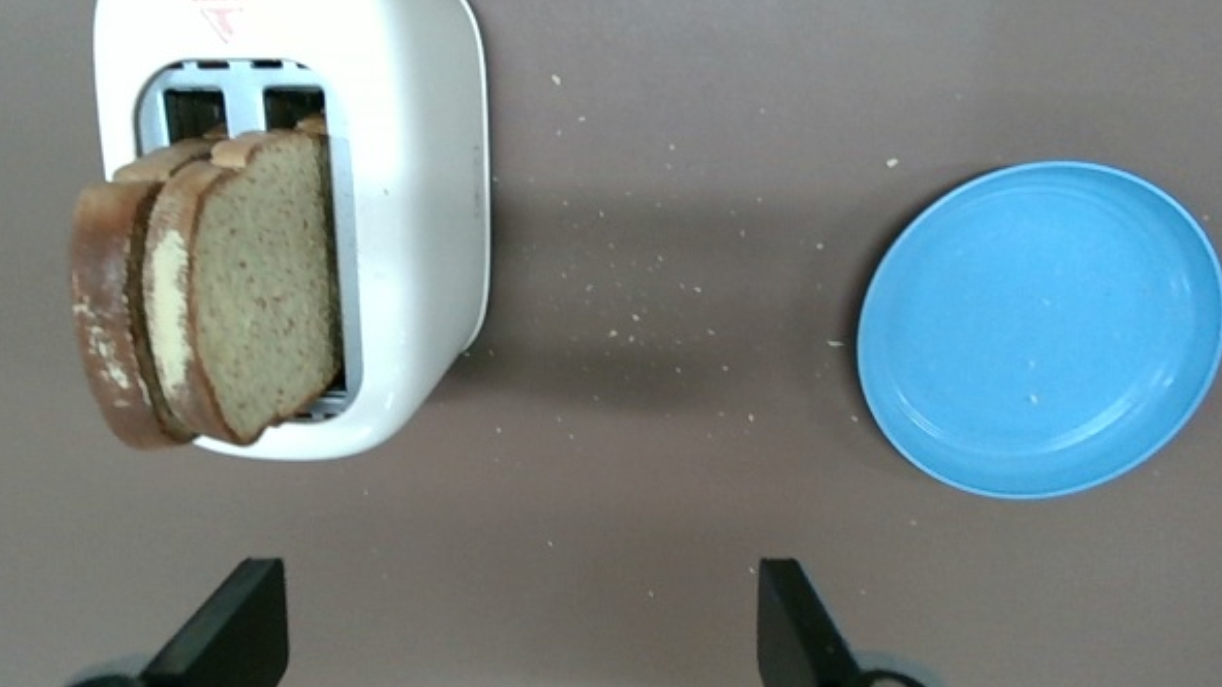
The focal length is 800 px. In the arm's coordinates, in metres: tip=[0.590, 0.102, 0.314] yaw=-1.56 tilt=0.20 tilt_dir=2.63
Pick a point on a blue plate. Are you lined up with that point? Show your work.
Blue plate: at (1045, 323)
Spot straight below the gripper: (611, 236)
Offset right in the picture: about 0.250 m
Offset up in the picture: about -0.051 m
Picture right, in the arm's axes = (cos(yaw), sin(yaw)) = (cos(-1.56), sin(-1.56)) = (0.011, -1.000)
Picture up, in the arm's axes = (-sin(yaw), cos(yaw)) = (1.000, 0.011)
Move = offset right * picture right + offset up * picture up = 0.250 * (0.011, -1.000) + (-0.051) * (1.000, 0.011) = (-0.048, -0.251) m
Goal = tip + move = (0.590, 0.102) + (-0.048, -0.251) = (0.542, -0.149) m
Length of the move = sqrt((-0.048)^2 + (-0.251)^2) = 0.256 m
Lined up (within 0.02 m)? 0.256 >= 0.02, so no
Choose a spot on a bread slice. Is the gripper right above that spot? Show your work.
Bread slice: at (240, 272)
Spot straight below the gripper: (611, 236)
Offset right in the picture: about -0.116 m
Offset up in the picture: about 0.035 m (as if seen from straight overhead; perspective puts the point's pixel below the landing spot)
Picture right, in the arm's axes = (cos(yaw), sin(yaw)) = (cos(-1.56), sin(-1.56)) = (0.011, -1.000)
Picture up, in the arm's axes = (-sin(yaw), cos(yaw)) = (1.000, 0.011)
Move = offset right * picture right + offset up * picture up = -0.116 * (0.011, -1.000) + 0.035 * (1.000, 0.011) = (0.034, 0.116) m
Goal = tip + move = (0.590, 0.102) + (0.034, 0.116) = (0.624, 0.218) m
Length of the move = sqrt(0.034^2 + 0.116^2) = 0.121 m
Lined up (within 0.02 m)? 0.121 >= 0.02, so no
